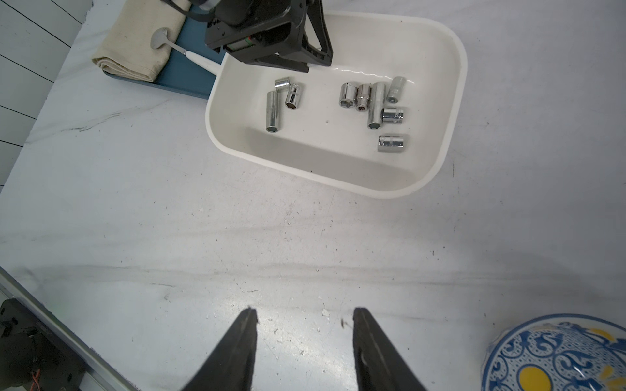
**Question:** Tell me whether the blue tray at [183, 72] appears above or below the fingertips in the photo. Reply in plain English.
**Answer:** In the photo, the blue tray at [183, 72] is above the fingertips.

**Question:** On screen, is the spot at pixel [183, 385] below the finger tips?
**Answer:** Yes.

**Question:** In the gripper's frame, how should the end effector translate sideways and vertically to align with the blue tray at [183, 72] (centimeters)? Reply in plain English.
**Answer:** To center the blue tray at [183, 72] on the tool axis, the gripper moves 20.2 centimeters left and 9.6 centimeters up.

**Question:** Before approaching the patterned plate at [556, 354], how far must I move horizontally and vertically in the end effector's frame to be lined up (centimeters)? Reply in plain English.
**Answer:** The alignment correction needed for the patterned plate at [556, 354] in the end effector's frame is 20.9 centimeters right and 10.5 centimeters down.

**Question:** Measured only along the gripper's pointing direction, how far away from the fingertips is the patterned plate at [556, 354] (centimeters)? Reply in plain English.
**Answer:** Roughly 4.8 centimeters.

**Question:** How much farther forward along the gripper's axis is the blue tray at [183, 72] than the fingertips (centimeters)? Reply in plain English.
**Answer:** 33.8 centimeters.

